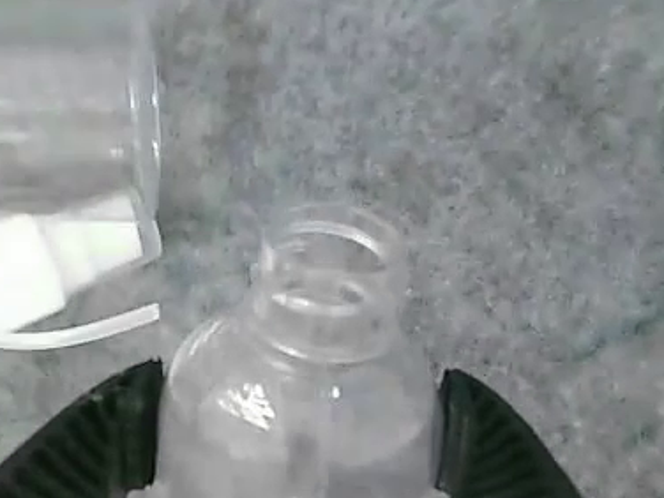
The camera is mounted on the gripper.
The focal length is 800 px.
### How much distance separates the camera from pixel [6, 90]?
173 millimetres.

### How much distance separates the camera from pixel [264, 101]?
180 millimetres.

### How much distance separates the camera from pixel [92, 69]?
174 millimetres.

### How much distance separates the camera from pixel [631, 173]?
193 millimetres.

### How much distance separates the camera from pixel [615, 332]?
206 millimetres.

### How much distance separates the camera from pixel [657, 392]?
212 millimetres.

